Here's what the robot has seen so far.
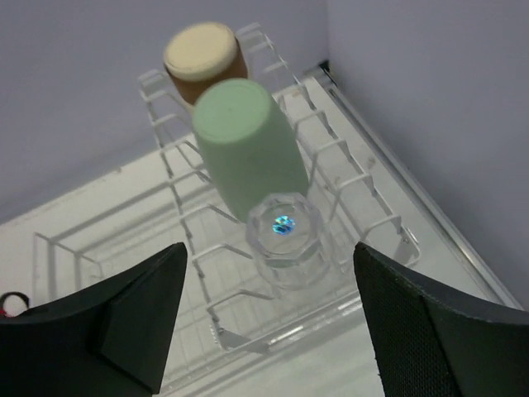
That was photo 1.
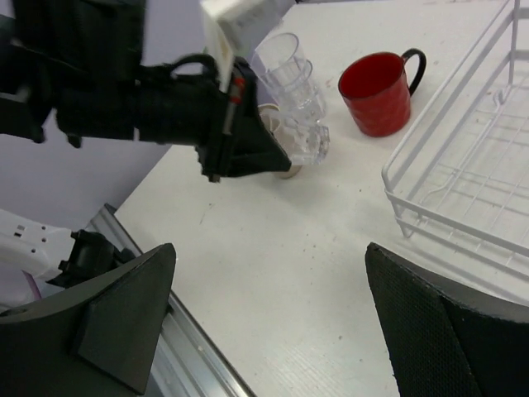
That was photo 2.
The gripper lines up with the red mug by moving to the right.
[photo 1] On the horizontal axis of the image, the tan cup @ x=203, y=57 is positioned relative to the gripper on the left.
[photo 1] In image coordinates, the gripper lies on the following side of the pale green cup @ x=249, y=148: right.
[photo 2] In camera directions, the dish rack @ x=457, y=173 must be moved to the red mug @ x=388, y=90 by 7.9 centimeters to the left, 10.7 centimeters up and 1.2 centimeters forward.
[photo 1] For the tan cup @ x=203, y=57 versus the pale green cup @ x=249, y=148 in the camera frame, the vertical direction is up.
